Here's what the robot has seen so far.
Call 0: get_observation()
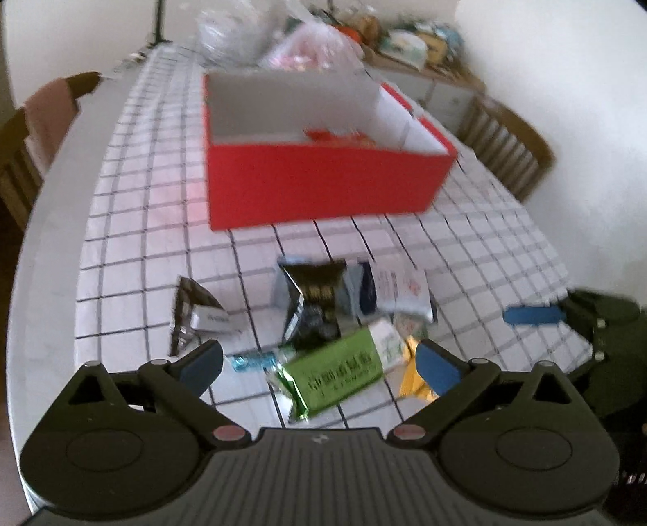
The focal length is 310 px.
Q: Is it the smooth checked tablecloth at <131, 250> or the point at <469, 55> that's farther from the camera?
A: the point at <469, 55>
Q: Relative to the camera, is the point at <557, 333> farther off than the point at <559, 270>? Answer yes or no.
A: no
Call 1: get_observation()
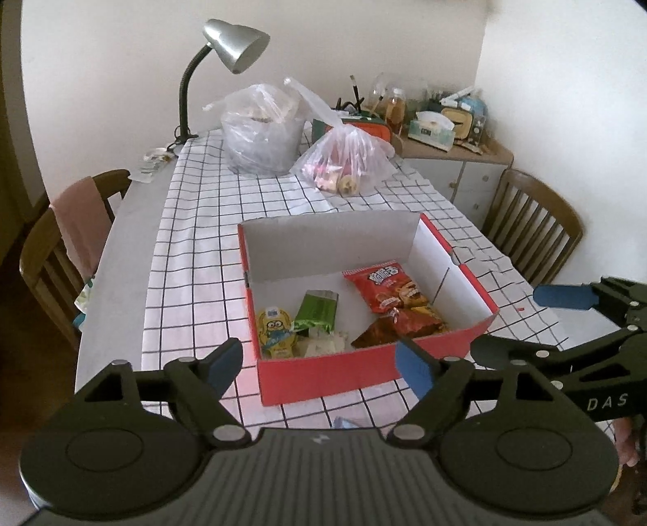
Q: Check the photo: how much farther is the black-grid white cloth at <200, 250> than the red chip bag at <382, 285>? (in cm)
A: 6.6 cm
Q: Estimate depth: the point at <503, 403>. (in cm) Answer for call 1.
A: 6.3 cm
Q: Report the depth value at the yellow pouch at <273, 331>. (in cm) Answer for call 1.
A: 38.2 cm
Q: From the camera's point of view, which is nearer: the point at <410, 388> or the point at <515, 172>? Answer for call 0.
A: the point at <410, 388>
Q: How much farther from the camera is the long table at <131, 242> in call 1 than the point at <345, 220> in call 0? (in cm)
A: 14.0 cm
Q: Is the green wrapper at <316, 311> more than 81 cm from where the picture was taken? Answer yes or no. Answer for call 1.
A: no
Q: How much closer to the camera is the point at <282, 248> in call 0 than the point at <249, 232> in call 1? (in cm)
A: 8.7 cm
